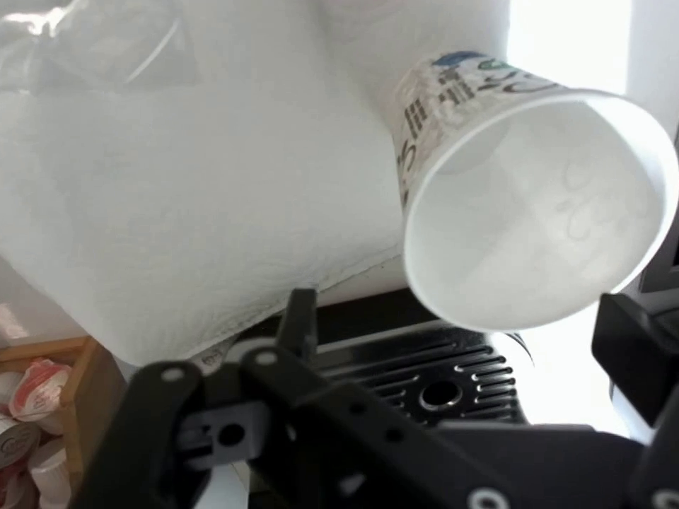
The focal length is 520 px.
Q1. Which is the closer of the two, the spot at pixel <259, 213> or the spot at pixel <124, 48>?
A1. spot at pixel <124, 48>

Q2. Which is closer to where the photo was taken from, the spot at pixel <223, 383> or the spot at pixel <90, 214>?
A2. spot at pixel <223, 383>

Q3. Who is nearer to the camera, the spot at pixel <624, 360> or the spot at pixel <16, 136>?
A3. spot at pixel <624, 360>

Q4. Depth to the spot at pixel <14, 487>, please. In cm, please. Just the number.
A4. 29.6

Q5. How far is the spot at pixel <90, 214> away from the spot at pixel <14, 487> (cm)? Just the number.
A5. 16.2

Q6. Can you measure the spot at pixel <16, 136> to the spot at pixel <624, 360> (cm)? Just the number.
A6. 26.3

